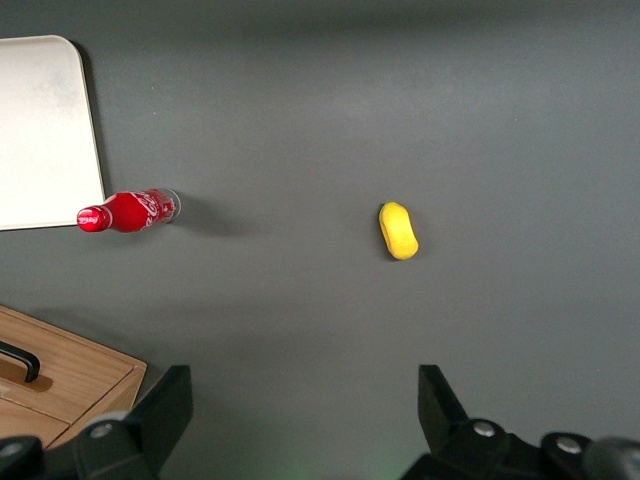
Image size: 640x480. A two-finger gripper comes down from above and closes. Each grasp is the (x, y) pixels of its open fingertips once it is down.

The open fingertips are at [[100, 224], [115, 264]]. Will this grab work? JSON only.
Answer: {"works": false, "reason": "finger_hits_object"}

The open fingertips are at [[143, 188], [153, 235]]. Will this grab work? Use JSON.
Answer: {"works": false, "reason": "misses"}

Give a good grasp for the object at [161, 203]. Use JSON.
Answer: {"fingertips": [[107, 194], [118, 236]]}

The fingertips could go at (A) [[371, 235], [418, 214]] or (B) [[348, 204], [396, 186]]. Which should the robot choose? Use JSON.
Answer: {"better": "A", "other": "misses"}

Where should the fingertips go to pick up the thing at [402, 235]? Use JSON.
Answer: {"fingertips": [[376, 237], [414, 223]]}

